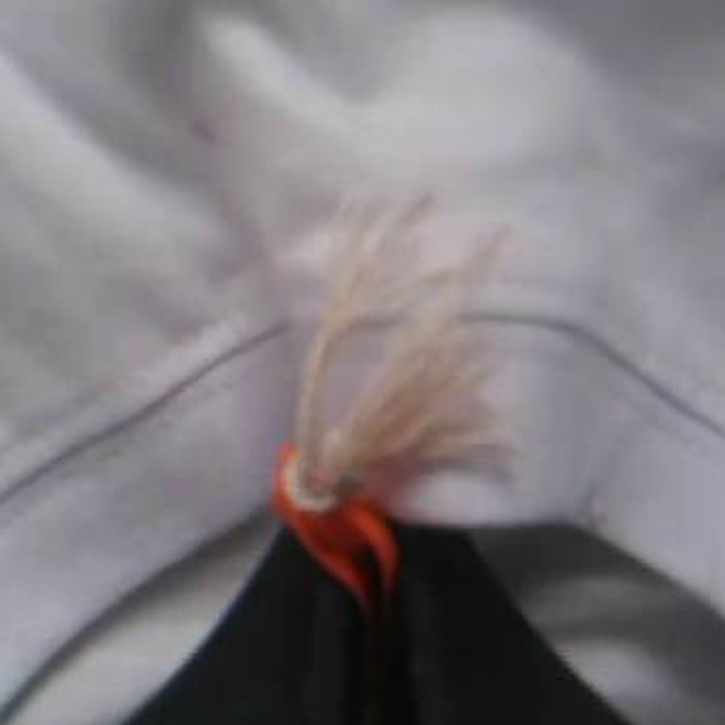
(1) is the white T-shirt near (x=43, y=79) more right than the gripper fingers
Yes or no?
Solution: No.
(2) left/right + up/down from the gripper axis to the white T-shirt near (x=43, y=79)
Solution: Left: 3.7 cm; up: 5.1 cm.
